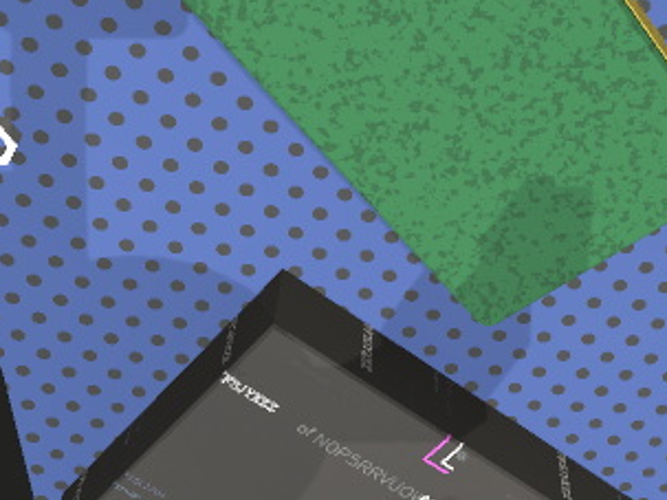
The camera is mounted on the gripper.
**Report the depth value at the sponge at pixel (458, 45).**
9.4 inches

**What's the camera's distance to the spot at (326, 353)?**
11.4 inches

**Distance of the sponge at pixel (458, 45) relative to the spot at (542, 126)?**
1.0 inches

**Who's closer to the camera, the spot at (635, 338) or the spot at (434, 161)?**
the spot at (434, 161)

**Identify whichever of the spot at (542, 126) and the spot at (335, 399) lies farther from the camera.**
the spot at (335, 399)

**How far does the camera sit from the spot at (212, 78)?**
10.8 inches

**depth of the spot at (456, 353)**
12.4 inches

